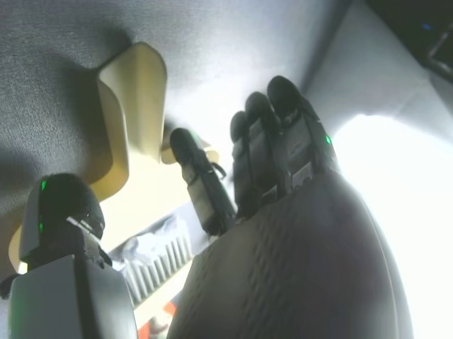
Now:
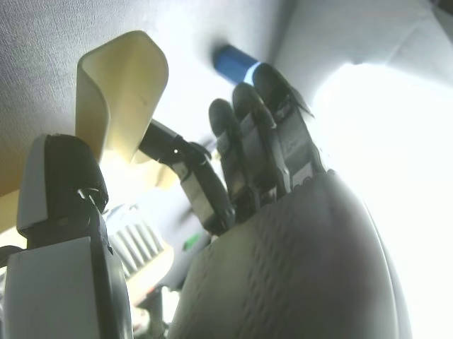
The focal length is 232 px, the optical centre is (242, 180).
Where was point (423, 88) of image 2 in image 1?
[424, 138]
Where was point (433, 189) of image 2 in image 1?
[435, 222]
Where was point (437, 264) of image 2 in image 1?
[442, 294]
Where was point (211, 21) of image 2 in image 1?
[259, 84]
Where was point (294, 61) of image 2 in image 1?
[314, 108]
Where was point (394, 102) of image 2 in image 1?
[400, 147]
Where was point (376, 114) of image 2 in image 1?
[384, 155]
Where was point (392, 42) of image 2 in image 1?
[398, 101]
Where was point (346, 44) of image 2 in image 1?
[360, 100]
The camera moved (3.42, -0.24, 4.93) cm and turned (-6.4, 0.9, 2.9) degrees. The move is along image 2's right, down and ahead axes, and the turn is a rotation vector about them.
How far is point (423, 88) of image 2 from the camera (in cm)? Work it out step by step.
Match in image 1: (424, 138)
Lens distortion: small
Without the rotation = (424, 138) rotated by (6.4, -0.9, -2.9) degrees = (420, 102)
Shift in y = 102 − 88 = 14 px
Pixels from centre = 102 − 180 = -78 px
Depth = (focal length × move down − pixels from centre × move ahead) ÷ shift = (232 × (-0.24) − (-78) × 4.93) ÷ 14 = (-55.68 − (-384.54)) ÷ 14 = 328.86 ÷ 14 = 23.5 cm
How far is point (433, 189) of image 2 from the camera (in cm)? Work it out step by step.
Match in image 1: (435, 222)
Lens distortion: small
Without the rotation = (435, 222) rotated by (6.4, -0.9, -2.9) degrees = (428, 186)
Shift in x = 428 − 433 = -5 px, too small to triangulate
Depth ≈ 31.0 cm
